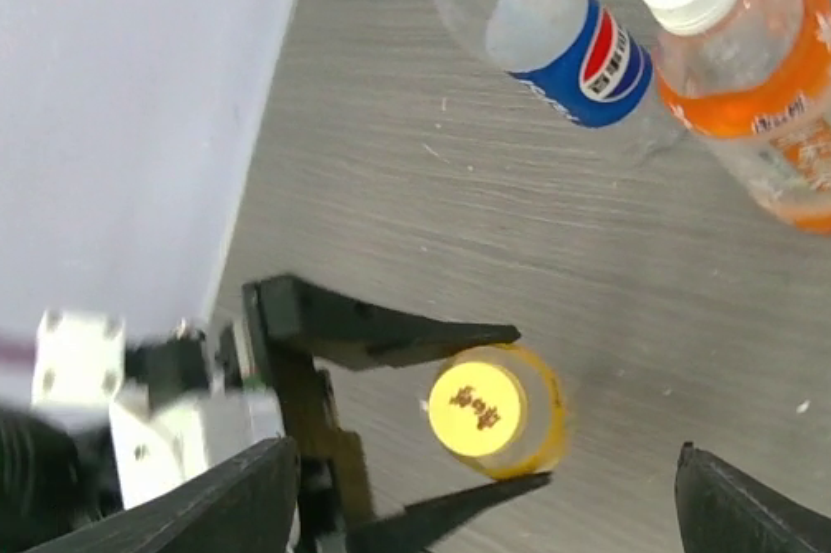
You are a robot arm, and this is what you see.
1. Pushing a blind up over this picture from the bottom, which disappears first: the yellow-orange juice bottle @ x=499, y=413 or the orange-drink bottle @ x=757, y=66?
the yellow-orange juice bottle
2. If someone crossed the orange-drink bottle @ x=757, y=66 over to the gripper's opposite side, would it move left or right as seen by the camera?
left
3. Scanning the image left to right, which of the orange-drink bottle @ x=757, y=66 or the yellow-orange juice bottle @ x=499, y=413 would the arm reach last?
the orange-drink bottle
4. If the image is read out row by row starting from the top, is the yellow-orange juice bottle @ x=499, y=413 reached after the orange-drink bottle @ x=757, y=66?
yes
